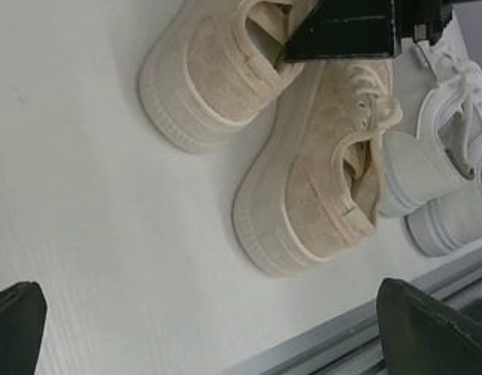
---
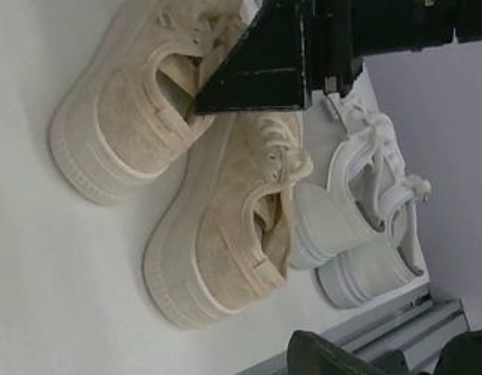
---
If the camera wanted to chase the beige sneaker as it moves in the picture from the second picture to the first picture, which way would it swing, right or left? right
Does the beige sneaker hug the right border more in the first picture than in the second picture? yes
